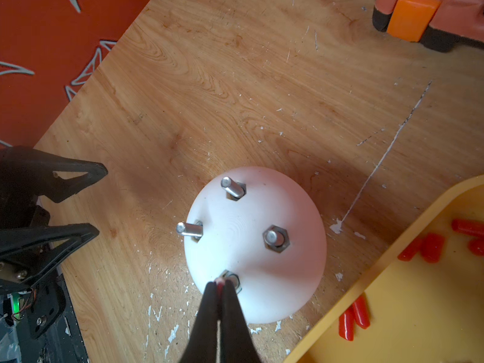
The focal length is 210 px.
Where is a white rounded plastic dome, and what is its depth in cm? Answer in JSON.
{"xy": [278, 277], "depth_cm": 12.1}
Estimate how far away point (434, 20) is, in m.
0.198
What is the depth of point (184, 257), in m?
0.270
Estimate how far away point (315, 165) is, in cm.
23.9
